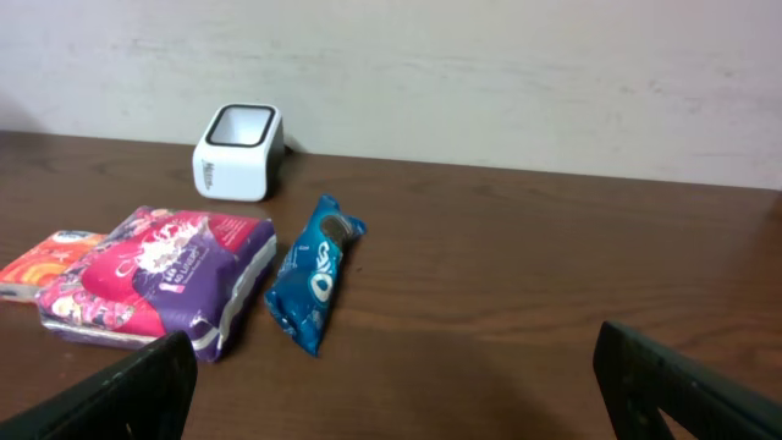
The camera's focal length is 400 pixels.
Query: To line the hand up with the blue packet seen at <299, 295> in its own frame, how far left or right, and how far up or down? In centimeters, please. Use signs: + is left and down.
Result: (+6.7, +10.6)
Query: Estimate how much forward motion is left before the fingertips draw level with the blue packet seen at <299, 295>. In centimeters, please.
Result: 17.7
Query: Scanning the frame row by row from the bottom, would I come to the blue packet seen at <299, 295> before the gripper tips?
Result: no
